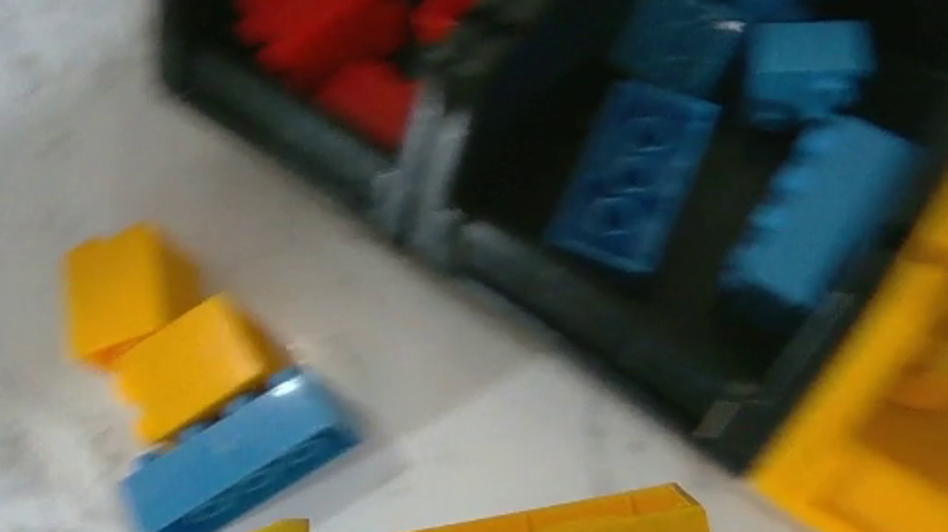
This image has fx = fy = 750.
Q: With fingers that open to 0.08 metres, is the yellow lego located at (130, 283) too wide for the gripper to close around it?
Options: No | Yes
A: No
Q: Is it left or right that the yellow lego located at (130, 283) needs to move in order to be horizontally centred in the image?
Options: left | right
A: right
